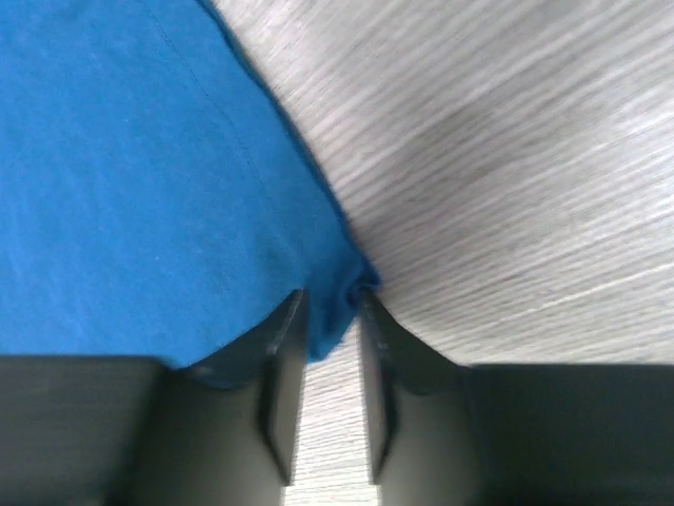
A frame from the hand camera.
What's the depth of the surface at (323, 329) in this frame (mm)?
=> 162 mm.
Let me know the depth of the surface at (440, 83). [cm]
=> 11.7 cm.
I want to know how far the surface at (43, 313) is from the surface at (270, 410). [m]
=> 0.258 m.
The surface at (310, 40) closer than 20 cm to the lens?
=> Yes.
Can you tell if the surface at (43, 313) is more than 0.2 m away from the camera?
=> Yes.
